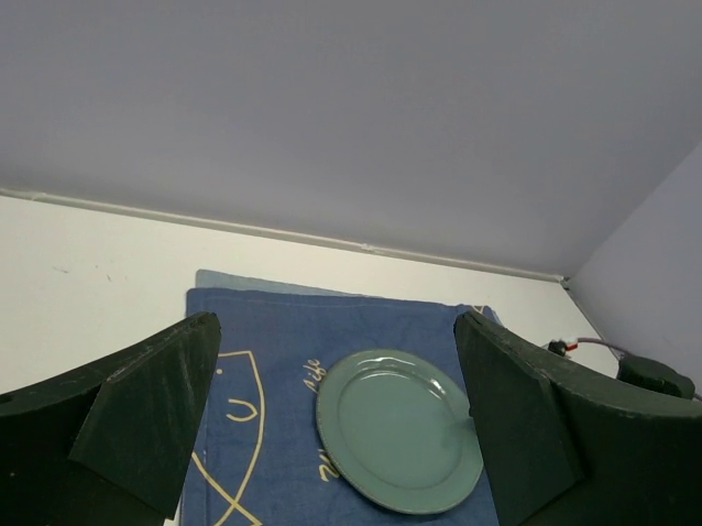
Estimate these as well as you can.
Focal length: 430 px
Prompt: Give the depth of the point at <637, 272> relative to the camera. [millimeters]
Response: 893 millimetres

Prompt: Is the point at <190, 388> out past 200 millimetres from the camera?
Response: no

Prompt: Which is closer to the camera if you compare the point at <336, 70> and the point at <551, 493>?
Response: the point at <551, 493>

Prompt: How far does the point at <222, 97> lie from the point of view of this shot in millimeters?
Response: 601 millimetres

Prompt: Measure the point at <222, 97> to the point at <440, 414>, straight line. [millimeters]
Response: 527 millimetres

Prompt: Give me the range from the camera to the point at <440, 414>. [millimeters]
Response: 572 millimetres

Prompt: What's the distance from my viewpoint to the point at <462, 303> in millimeters?
Response: 798 millimetres

